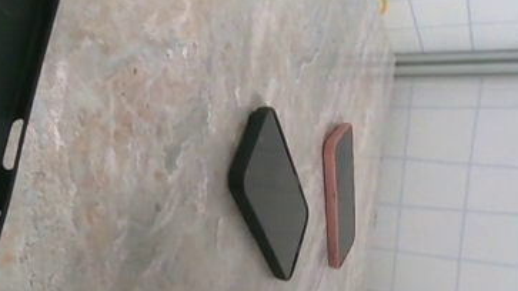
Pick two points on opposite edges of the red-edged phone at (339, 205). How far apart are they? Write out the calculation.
True size ≈ 15.5 cm
Opposite edges: (337, 124), (341, 264)
Size in the image = sqrt((341 - 337)^2 + (264 - 124)^2) = 140 px
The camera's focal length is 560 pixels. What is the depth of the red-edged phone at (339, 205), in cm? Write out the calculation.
Depth = focal length * true size / size in the image = 560 * 15.5 / 140 = 62.0 cm
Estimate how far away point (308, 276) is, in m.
0.546
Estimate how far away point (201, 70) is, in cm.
33.4
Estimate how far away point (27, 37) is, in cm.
21.0
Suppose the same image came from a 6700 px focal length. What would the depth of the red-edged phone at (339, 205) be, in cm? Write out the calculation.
Depth = focal length * true size / size in the image = 6700 * 15.5 / 140 = 741.8 cm
